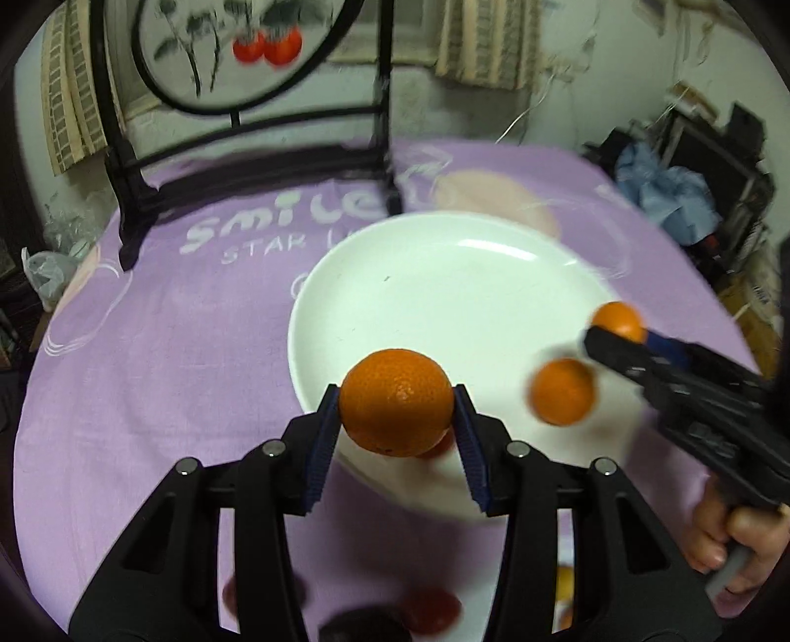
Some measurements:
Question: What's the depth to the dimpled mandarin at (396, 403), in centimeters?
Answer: Approximately 10.1 cm

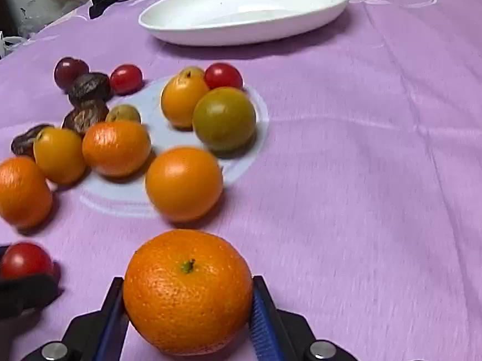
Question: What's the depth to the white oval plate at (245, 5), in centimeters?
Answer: Approximately 40.1 cm

